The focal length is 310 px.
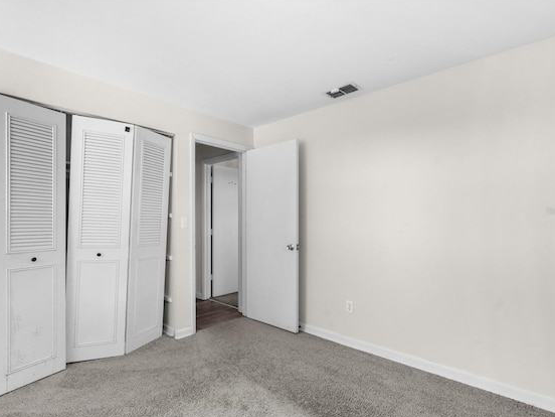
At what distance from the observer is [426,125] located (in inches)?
104

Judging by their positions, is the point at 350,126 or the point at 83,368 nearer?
the point at 83,368

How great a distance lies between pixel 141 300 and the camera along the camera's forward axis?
111 inches

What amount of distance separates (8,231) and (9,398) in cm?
110

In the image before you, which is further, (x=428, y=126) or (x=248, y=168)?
(x=248, y=168)

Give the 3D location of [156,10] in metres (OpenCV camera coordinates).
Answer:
(-0.69, -1.12, 1.72)

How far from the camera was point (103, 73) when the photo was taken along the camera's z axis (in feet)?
8.07

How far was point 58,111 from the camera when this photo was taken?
2396 mm

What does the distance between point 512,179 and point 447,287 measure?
2.97 feet

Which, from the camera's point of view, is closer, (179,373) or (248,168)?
(179,373)

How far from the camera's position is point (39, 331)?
7.13 ft

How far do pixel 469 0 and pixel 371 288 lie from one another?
2.21 meters

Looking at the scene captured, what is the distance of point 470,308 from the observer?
2.40 m

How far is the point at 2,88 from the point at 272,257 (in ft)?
9.05

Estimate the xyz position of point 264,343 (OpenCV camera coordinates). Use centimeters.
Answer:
(-13, 132, 300)

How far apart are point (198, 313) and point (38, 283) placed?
209 cm

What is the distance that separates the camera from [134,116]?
282cm

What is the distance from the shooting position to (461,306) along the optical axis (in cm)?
243

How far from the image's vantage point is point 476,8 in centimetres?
181

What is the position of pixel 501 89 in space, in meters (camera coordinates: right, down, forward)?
(1.59, -0.85, 2.31)

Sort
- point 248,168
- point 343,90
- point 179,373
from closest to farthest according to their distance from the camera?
point 179,373
point 343,90
point 248,168

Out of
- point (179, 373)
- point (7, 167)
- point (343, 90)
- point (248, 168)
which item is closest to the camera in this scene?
point (7, 167)

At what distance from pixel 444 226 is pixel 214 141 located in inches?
96.2
